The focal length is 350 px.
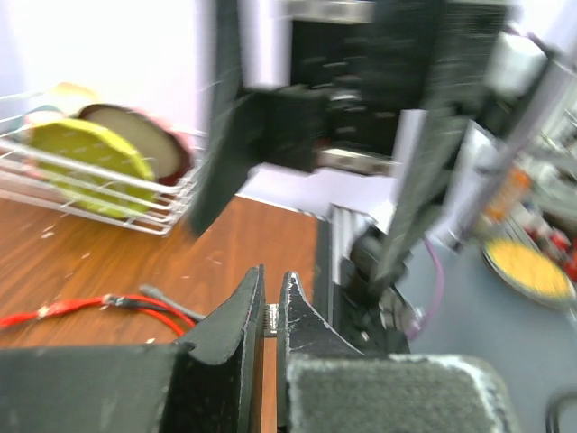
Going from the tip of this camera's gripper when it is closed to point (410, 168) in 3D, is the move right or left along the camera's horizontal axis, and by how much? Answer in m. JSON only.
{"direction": "right", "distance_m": 0.057}

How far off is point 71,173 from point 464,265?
78.7 centimetres

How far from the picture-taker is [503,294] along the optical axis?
73.0cm

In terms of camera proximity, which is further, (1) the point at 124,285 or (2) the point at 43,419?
(1) the point at 124,285

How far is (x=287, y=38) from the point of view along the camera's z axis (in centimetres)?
19.1

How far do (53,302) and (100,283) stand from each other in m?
0.061

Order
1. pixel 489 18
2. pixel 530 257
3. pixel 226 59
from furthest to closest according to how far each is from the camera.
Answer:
pixel 530 257 → pixel 226 59 → pixel 489 18

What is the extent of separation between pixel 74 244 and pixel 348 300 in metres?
0.449

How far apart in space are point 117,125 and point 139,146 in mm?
46

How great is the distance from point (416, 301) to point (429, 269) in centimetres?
12.0

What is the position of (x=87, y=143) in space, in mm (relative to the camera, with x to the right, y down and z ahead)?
(-299, -109, 503)

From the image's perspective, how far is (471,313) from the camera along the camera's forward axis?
653 mm

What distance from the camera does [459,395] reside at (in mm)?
31

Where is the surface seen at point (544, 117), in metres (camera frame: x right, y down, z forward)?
(0.465, -0.189, 0.646)

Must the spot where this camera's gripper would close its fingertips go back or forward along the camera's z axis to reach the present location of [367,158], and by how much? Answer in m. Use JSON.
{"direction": "forward", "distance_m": 0.062}

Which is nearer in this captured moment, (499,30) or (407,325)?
(499,30)

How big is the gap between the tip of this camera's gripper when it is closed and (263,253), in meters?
0.508

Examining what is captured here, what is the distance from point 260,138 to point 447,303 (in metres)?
0.584

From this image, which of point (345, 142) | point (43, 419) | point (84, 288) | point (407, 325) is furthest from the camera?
point (407, 325)

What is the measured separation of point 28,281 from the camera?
472mm

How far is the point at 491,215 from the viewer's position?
82.2 cm

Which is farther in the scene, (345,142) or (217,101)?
(345,142)

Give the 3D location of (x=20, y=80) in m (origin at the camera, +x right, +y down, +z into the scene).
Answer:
(-0.598, -0.302, 0.758)

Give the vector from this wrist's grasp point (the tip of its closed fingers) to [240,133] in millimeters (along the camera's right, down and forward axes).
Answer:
(-21, -70, 39)

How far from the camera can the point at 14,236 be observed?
20.79 inches

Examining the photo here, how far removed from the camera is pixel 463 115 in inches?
5.92

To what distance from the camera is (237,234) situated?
2.220 feet
